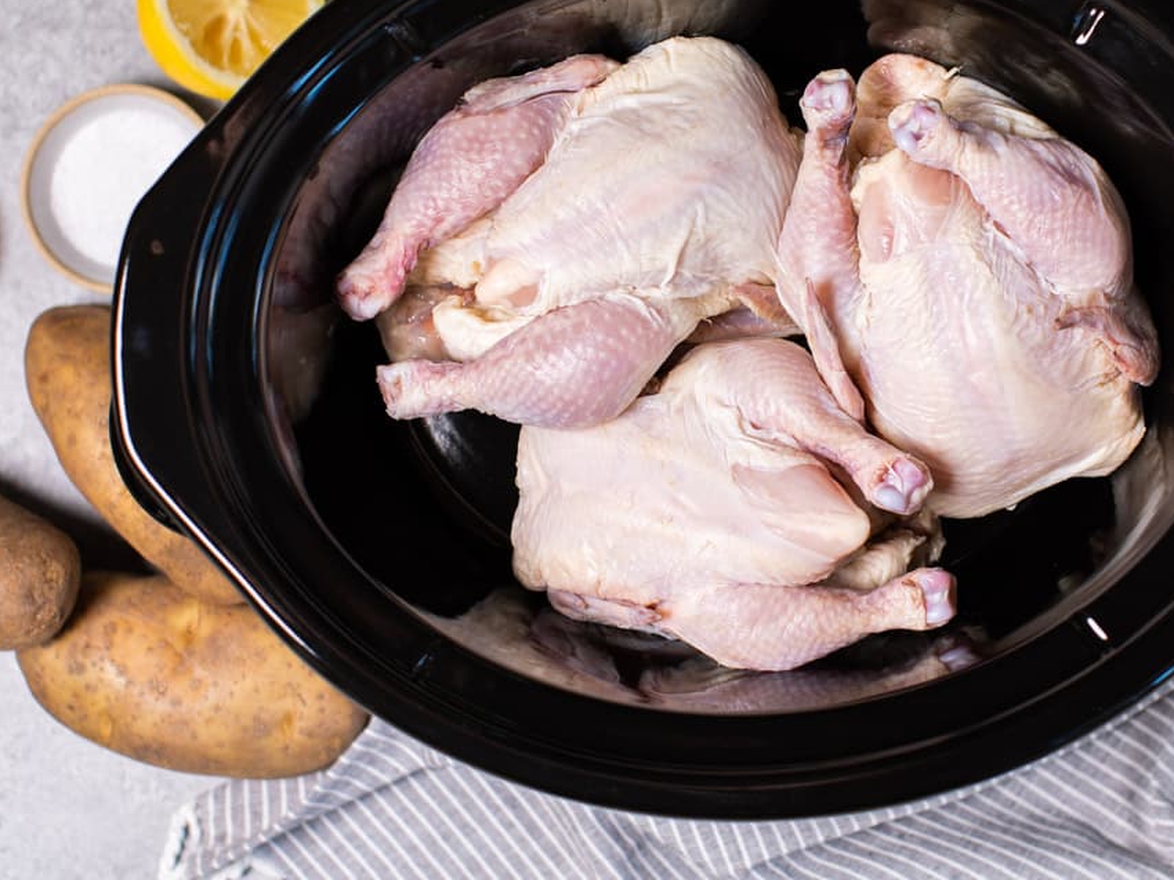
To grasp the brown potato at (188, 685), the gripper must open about six centimetres.
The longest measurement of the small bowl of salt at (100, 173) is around seven centimetres.
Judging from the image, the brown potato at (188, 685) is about twelve centimetres long.
